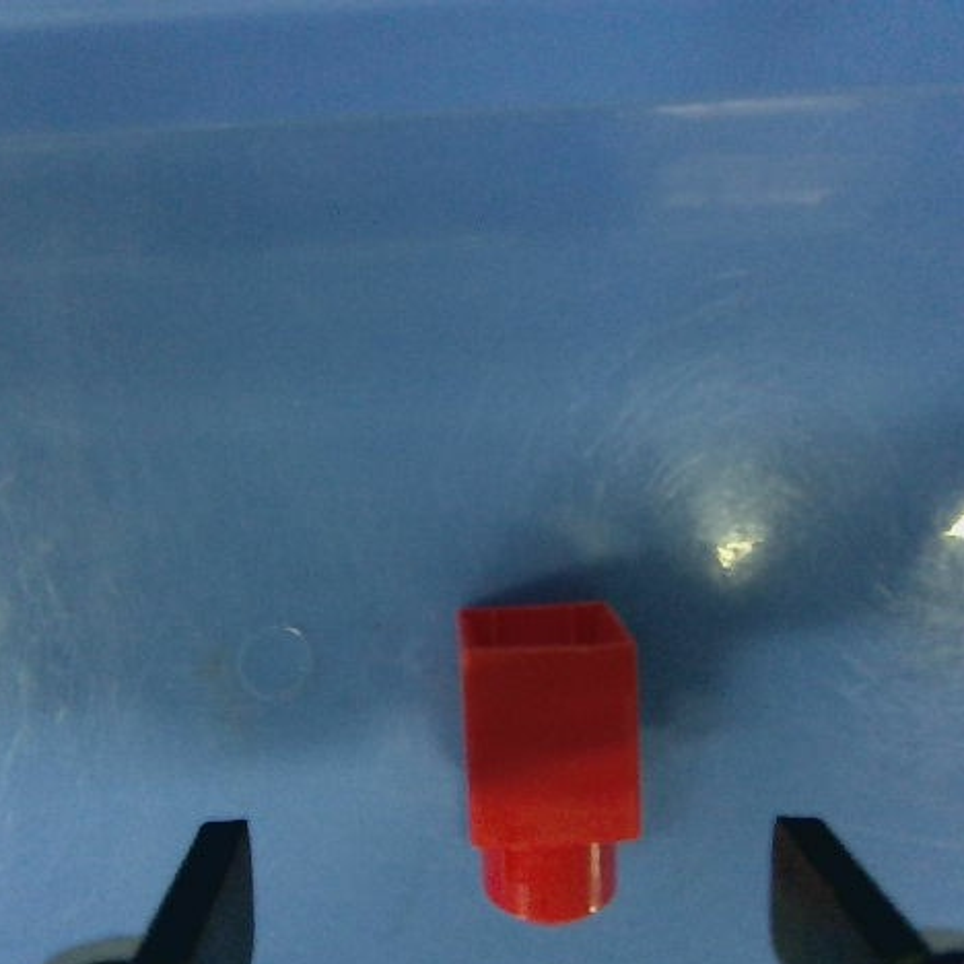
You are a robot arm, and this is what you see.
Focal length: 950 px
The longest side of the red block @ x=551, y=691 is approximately 5.9 centimetres.
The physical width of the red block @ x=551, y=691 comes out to 3.0 centimetres.
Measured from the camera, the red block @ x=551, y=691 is 17.1 centimetres away.
